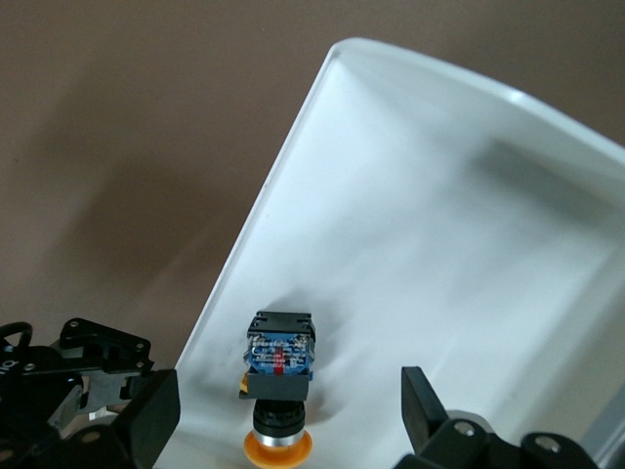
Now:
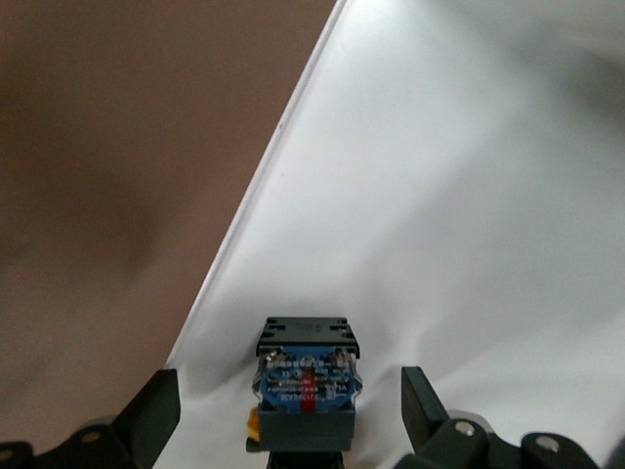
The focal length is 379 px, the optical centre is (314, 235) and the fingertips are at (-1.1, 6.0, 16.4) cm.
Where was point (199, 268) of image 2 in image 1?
[210, 275]
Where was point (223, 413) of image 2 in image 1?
[226, 374]
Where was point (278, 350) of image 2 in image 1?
[260, 335]
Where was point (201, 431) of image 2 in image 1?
[212, 385]
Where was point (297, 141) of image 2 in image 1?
[278, 194]
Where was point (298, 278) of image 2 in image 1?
[278, 286]
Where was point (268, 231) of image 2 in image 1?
[257, 253]
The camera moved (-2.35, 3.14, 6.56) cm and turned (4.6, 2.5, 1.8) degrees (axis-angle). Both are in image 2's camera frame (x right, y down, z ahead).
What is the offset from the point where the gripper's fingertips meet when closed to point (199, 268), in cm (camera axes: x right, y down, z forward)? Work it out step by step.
In image 1: (210, 275)
Lens distortion: small
With the camera's turn undone = (210, 275) rotated by (-4.6, -2.5, -1.8) degrees = (192, 310)
Parallax in y = 310 - 268 = 42 px
Pixels from centre = 310 - 235 = 75 px
Depth = (focal length * move down - pixels from centre * move ahead) / parallax = (379 * 3.14 - 75 * 6.56) / 42 = (1190.06 - 492) / 42 = 698.06 / 42 = 16.6 cm
Right of the camera = (x - centre x) * depth / focal length = (199 - 314) * 16.6 / 379 = -5.0 cm
Down from the camera = (y - centre y) * depth / focal length = (268 - 235) * 16.6 / 379 = 1.4 cm
From the fingertips = (right, down, depth) - fingertips = (-5.0, 1.4, 16.6) - (-1.1, 6.0, 16.4) = (-3.9, -4.6, 0.2) cm
If I closed now, would that point be between the fingertips? no
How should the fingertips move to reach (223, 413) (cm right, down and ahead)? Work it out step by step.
In image 1: (226, 374)
Lens distortion: small
With the camera's turn undone = (226, 374) rotated by (-4.6, -2.5, -1.8) degrees = (210, 415)
Parallax in x = 210 - 223 = -13 px
Pixels from centre = 210 - 314 = -104 px
Depth = (focal length * move right - pixels from centre * move ahead) / parallax = (379 * (-2.35) - (-104) * 6.56) / (-13) = (-890.65 - (-682.24)) / (-13) = -208.41 / (-13) = 16.0 cm
Right of the camera = (x - centre x) * depth / focal length = (223 - 314) * 16.0 / 379 = -3.8 cm
Down from the camera = (y - centre y) * depth / focal length = (413 - 235) * 16.0 / 379 = 7.5 cm
From the fingertips = (right, down, depth) - fingertips = (-3.8, 7.5, 16.0) - (-1.1, 6.0, 16.4) = (-2.7, 1.5, -0.4) cm
If I closed now, would that point be between the fingertips? maybe
